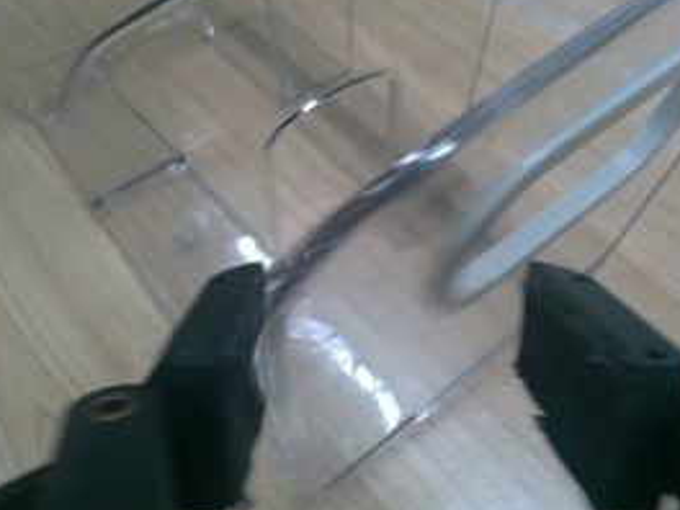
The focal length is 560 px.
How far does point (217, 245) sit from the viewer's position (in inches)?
9.37

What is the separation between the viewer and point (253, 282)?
3.63 inches

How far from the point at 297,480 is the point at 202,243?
0.106 metres

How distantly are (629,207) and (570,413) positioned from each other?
0.642ft

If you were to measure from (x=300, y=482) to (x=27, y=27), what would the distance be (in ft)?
0.981

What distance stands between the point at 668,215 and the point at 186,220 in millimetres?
210

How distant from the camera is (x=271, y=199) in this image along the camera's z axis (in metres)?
0.251

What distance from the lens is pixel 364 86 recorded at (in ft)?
0.952

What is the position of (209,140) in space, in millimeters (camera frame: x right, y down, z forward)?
(-62, -55, 272)

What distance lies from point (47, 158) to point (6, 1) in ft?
0.458

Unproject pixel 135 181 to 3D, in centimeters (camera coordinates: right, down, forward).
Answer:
(-9.4, -3.4, 25.9)

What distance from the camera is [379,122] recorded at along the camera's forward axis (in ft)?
0.905

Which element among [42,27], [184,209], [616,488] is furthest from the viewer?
[42,27]

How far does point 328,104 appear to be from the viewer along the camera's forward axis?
28.4cm

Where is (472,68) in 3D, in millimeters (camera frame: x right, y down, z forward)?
(70, -98, 297)

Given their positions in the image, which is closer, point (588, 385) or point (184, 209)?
point (588, 385)

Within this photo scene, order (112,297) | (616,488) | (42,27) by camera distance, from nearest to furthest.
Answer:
1. (616,488)
2. (112,297)
3. (42,27)

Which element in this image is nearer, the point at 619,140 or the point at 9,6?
the point at 619,140

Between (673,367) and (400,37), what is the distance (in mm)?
278

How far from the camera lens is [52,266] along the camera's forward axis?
0.767 feet

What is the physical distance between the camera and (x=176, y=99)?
0.288 meters

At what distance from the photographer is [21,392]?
204 mm

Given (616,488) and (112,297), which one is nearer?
(616,488)
